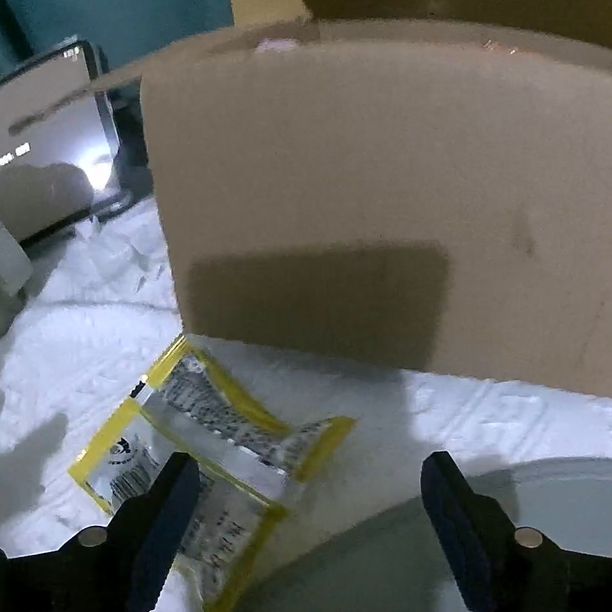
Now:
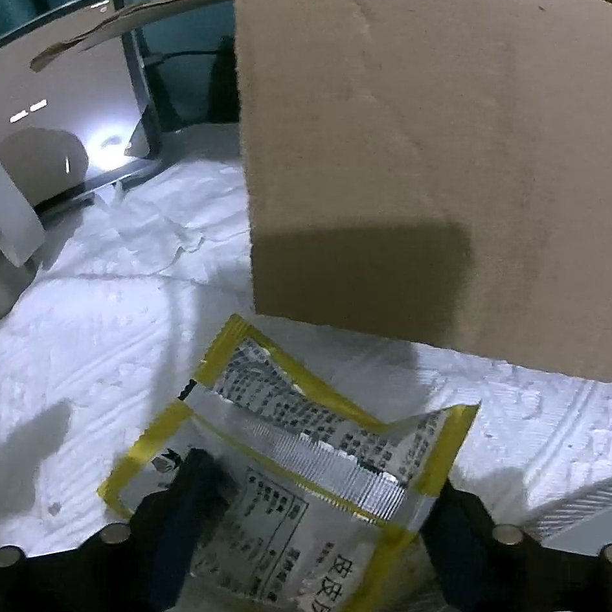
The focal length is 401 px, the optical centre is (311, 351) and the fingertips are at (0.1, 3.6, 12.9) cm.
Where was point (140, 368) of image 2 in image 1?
[108, 380]
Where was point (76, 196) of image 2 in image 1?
[60, 230]
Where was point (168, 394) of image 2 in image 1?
[125, 395]
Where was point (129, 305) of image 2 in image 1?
[101, 327]
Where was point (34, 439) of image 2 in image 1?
[29, 437]
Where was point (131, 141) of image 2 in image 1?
[110, 176]
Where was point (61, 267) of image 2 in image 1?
[47, 295]
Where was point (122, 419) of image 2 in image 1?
[94, 419]
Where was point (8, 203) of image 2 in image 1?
[0, 243]
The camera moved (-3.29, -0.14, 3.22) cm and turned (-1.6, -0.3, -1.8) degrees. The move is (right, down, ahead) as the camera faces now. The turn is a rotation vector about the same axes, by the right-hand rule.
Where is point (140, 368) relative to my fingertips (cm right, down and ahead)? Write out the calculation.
Same point in image 1: (108, 380)
Lens distortion: too large to triangulate
Estimated depth ≈ 15.6 cm
Right of the camera ≈ -7.1 cm
Down from the camera ≈ 0.7 cm
Offset = (right, down, depth) − fingertips = (-7.1, 0.7, 15.6) − (0.1, 3.6, 12.9) = (-7.2, -2.9, 2.7) cm
Between the fingers? no
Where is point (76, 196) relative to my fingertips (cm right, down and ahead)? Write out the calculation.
Same point in image 1: (60, 230)
Lens distortion: too large to triangulate
Estimated depth ≈ 24.3 cm
Right of the camera ≈ -17.4 cm
Down from the camera ≈ -11.5 cm
Offset = (right, down, depth) − fingertips = (-17.4, -11.5, 24.3) − (0.1, 3.6, 12.9) = (-17.5, -15.1, 11.4) cm
Between the fingers? no
